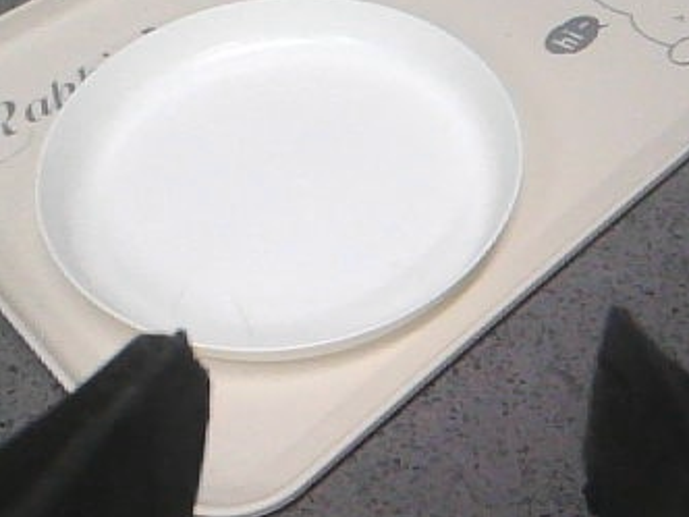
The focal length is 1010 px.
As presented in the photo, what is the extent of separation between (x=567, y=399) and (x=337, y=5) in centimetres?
20.4

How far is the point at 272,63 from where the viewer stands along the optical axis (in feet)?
1.460

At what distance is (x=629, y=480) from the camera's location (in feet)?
0.355

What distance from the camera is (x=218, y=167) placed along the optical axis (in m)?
0.407

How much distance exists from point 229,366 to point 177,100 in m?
0.134

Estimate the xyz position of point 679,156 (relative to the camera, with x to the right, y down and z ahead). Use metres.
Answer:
(0.131, -0.040, 0.392)

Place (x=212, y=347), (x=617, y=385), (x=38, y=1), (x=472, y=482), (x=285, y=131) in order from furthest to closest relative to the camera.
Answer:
(x=38, y=1)
(x=285, y=131)
(x=212, y=347)
(x=472, y=482)
(x=617, y=385)

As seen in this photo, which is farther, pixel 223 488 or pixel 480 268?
pixel 480 268

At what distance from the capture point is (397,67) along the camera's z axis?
43.3 cm

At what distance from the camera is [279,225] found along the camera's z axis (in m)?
0.387

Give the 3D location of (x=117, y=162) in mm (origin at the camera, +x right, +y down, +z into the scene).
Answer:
(-91, -38, 411)

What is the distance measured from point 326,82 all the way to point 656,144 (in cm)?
14.1

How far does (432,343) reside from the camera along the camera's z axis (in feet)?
1.152

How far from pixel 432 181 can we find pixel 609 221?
0.226 ft

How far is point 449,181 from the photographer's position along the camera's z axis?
1.289ft

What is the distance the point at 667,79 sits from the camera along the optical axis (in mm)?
426

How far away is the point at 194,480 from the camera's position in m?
0.119

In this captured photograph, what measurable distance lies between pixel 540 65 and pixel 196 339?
0.195 m

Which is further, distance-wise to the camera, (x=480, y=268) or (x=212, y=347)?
(x=480, y=268)

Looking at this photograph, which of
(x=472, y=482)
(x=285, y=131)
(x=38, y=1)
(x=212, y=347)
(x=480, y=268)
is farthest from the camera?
(x=38, y=1)

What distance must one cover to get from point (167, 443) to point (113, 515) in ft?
0.048

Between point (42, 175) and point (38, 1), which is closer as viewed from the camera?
point (42, 175)

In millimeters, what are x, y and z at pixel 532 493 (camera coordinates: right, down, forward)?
(58, 72, 321)
